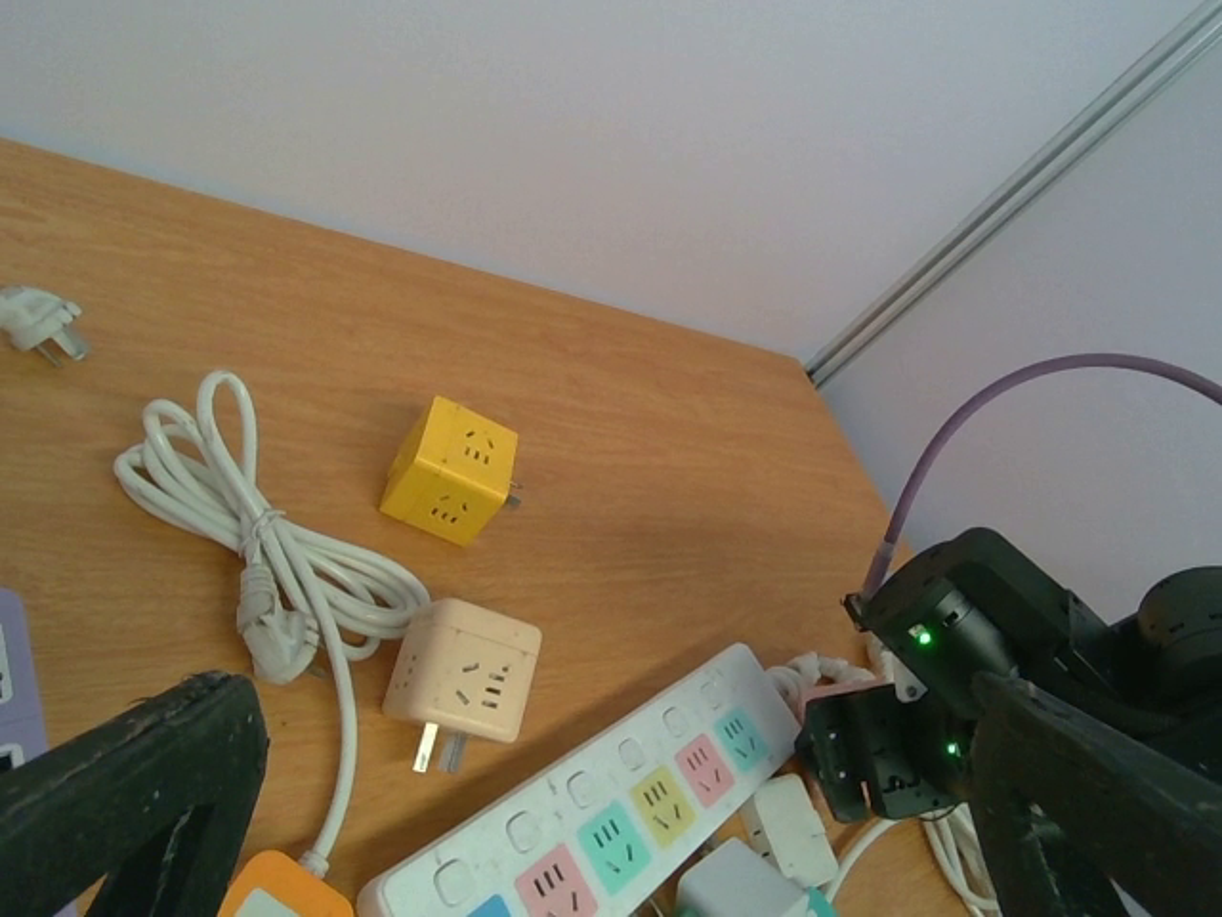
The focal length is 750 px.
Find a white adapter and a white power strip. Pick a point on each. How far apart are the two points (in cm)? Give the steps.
White adapter: pixel (464, 667), depth ≈ 35.1 cm
White power strip: pixel (583, 841), depth ≈ 36.6 cm
Offset in the image plane ≈ 10.6 cm
Depth offset = 36.6 - 35.1 = 1.5 cm
Total distance = √(offset in the image plane² + depth offset²) = √(10.6² + 1.5²) = 10.7 cm
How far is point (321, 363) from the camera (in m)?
0.496
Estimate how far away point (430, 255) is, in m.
0.643
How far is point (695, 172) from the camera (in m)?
0.664
